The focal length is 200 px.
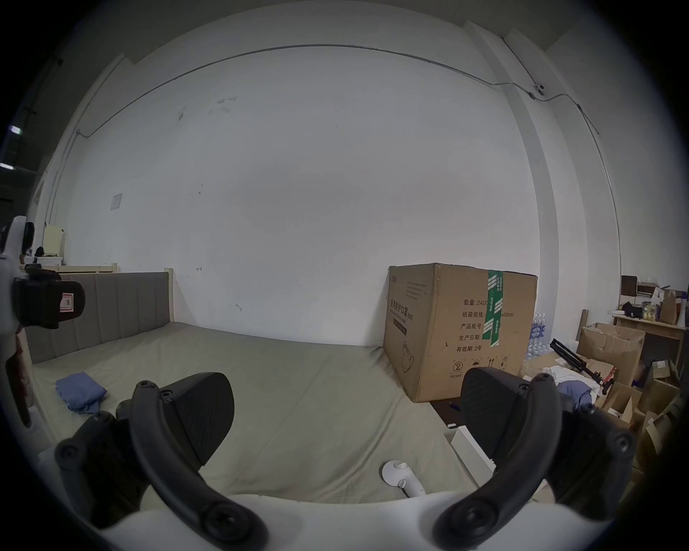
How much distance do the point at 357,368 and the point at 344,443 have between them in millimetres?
470

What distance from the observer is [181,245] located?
1.148 m

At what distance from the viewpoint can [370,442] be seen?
41.4cm

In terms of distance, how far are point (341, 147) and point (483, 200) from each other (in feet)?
3.574

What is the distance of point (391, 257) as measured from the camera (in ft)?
3.961

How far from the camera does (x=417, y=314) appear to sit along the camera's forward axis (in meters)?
0.709

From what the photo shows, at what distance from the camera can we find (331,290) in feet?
3.929

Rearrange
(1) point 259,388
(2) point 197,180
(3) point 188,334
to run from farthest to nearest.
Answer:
(2) point 197,180 → (3) point 188,334 → (1) point 259,388

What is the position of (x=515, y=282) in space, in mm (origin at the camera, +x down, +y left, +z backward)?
(27, -657, -604)

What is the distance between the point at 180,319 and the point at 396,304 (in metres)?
1.469

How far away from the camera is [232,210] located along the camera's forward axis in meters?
1.164

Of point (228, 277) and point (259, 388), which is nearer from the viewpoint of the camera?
point (259, 388)

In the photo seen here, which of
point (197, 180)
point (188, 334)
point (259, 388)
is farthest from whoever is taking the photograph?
point (197, 180)

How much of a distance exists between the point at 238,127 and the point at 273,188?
68.0cm

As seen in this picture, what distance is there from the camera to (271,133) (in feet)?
3.813

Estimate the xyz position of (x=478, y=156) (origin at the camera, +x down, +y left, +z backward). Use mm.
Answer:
(-943, -1062, -1212)

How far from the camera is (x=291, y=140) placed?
1.169 m

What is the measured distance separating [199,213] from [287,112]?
0.979 metres

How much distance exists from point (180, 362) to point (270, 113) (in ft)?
5.536

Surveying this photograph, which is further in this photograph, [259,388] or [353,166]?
[353,166]

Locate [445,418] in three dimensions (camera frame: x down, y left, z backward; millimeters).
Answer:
(457, -325, -500)

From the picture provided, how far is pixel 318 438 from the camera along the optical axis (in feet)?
1.379

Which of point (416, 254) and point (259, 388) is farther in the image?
point (416, 254)
